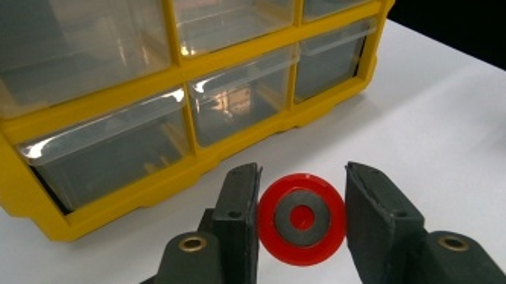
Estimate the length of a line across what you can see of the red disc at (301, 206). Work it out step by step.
True size ≈ 2.5 cm
Opposite edges: (301, 173), (301, 265)
Apparent size = 265 - 173 = 92 px
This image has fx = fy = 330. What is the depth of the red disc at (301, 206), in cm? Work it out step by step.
Distance from the camera = focal length * true size / apparent size = 330 * 2.5 / 92 = 9.0 cm
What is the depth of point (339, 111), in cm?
41.7
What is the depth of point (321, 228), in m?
0.091
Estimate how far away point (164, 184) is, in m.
0.298
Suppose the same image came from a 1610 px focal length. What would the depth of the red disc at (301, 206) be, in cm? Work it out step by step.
Distance from the camera = focal length * true size / apparent size = 1610 * 2.5 / 92 = 43.8 cm
